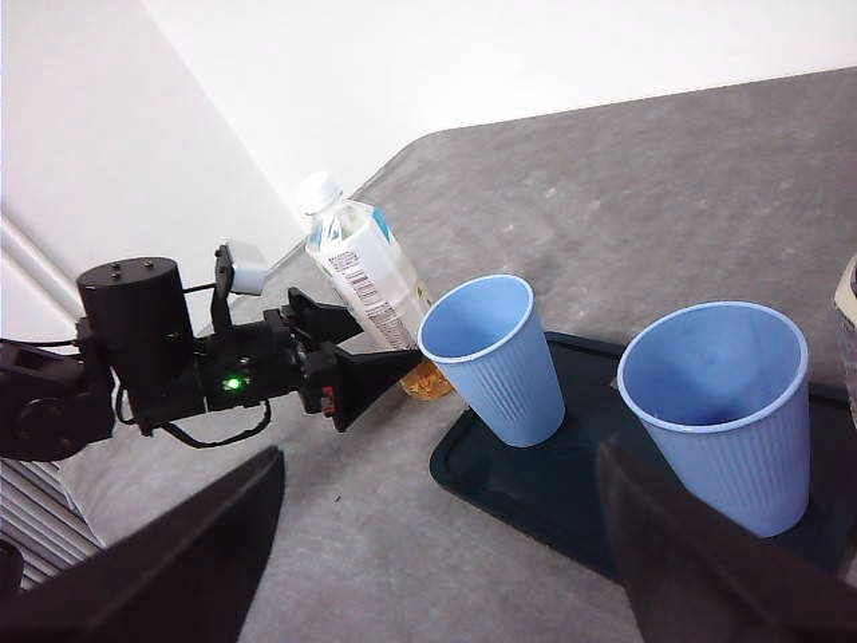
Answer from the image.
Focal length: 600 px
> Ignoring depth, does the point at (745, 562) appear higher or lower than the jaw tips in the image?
The point at (745, 562) is lower in the image.
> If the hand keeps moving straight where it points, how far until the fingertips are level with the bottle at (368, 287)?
Around 30 centimetres forward.
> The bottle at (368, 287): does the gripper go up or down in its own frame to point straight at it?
The gripper should go down.
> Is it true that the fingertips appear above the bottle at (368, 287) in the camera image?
No.
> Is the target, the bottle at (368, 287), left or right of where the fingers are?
Left, judging by the image.
